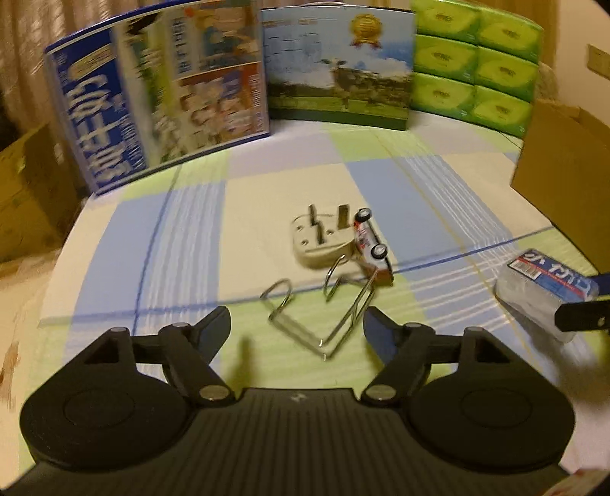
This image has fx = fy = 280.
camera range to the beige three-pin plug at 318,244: 217 millimetres
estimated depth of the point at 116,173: 319 millimetres
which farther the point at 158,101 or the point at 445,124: the point at 445,124
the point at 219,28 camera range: 270 millimetres
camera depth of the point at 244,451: 42 millimetres
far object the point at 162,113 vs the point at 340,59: the point at 340,59
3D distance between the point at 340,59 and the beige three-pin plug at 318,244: 315 millimetres
